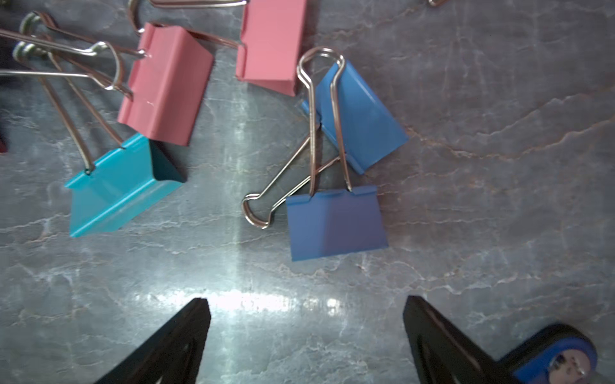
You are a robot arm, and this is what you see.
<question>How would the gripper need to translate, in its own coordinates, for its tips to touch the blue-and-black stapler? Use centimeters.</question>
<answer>right by 16.0 centimeters, down by 6.4 centimeters, forward by 1.8 centimeters</answer>
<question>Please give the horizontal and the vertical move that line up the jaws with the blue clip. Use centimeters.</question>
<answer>right by 1.7 centimeters, up by 2.1 centimeters</answer>
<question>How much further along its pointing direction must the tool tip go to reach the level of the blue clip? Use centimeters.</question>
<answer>3.2 centimeters</answer>
